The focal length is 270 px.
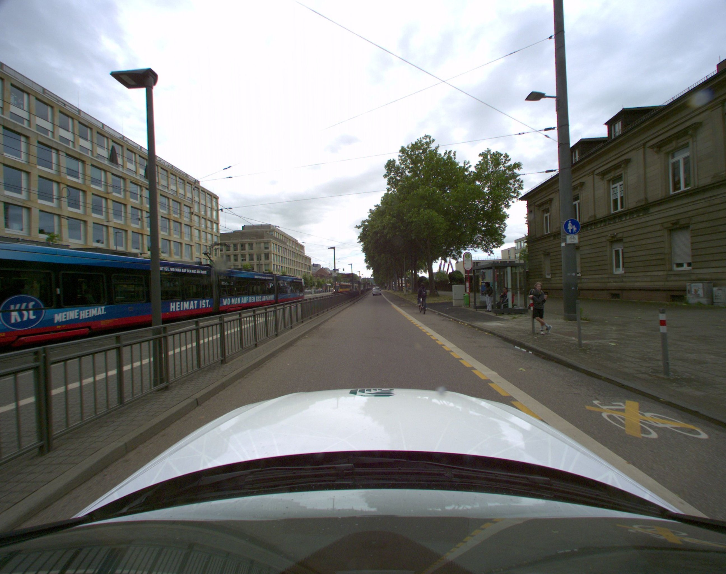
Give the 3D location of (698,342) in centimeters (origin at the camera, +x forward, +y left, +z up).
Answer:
(639, -776, -131)

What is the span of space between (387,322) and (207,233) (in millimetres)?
79976

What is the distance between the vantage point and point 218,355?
6.07 m

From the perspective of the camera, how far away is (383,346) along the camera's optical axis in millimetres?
7169

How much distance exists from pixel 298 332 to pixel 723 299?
1768cm

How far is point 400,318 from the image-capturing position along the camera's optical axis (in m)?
13.9

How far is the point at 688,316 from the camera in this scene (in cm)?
967

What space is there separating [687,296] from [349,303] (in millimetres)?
22373

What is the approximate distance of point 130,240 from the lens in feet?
131

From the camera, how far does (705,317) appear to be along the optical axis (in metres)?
9.39

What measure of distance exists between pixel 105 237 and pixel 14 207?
29.8 feet

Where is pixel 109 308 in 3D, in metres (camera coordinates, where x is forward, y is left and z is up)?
(11.06, 10.52, -0.91)

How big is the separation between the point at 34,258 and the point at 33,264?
267 millimetres

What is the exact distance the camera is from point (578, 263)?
67.7 ft

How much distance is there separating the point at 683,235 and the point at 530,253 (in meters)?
13.0

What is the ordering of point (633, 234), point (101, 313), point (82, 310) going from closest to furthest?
1. point (82, 310)
2. point (101, 313)
3. point (633, 234)

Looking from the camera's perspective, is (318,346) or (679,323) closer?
(318,346)

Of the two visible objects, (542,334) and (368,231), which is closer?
(542,334)

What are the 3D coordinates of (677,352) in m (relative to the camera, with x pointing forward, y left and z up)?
(5.71, -6.49, -1.38)

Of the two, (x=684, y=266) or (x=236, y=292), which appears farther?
(x=236, y=292)

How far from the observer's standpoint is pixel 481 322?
11.1 meters

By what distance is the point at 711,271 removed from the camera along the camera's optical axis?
1221 centimetres

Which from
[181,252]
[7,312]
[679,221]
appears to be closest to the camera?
[7,312]
